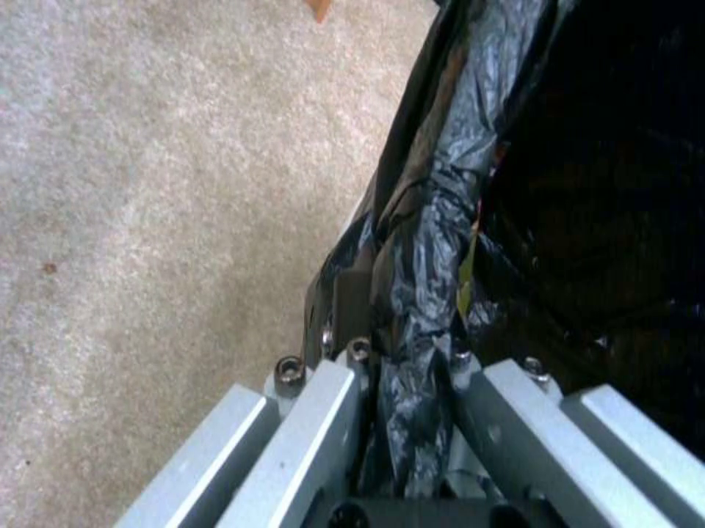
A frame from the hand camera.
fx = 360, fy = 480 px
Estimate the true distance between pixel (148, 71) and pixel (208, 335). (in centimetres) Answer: roughly 23.0 cm
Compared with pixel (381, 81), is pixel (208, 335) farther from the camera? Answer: nope
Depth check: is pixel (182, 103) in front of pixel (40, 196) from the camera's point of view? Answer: nope
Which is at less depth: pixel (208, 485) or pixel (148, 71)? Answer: pixel (208, 485)
